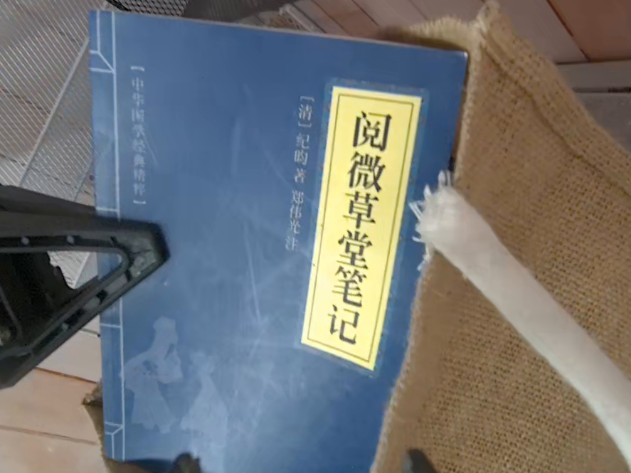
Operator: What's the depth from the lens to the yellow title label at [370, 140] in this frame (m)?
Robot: 0.140 m
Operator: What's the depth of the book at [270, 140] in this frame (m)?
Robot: 0.147 m
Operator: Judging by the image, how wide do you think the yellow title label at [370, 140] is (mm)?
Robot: 26 mm
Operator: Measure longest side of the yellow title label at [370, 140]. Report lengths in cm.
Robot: 8.1 cm
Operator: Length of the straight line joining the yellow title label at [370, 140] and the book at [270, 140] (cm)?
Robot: 3.1 cm
